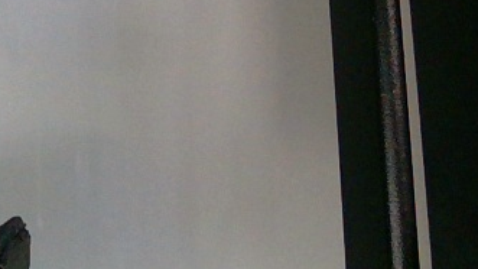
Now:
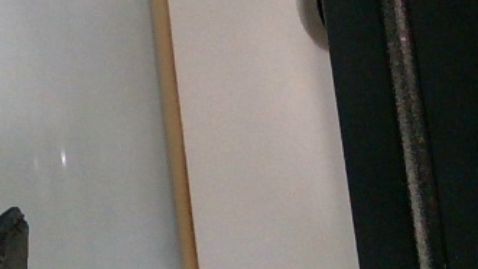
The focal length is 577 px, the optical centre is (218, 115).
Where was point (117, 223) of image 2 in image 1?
hidden
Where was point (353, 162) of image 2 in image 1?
on the gripper
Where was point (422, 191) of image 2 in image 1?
on the gripper
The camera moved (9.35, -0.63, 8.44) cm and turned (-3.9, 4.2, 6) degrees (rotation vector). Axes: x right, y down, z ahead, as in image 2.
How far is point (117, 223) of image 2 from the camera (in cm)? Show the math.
In image 1: hidden, so can't triangulate
Estimated depth ≈ 22.8 cm
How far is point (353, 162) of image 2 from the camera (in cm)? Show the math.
In image 1: it moves with the camera, so can't triangulate
Estimated depth ≈ 9.2 cm
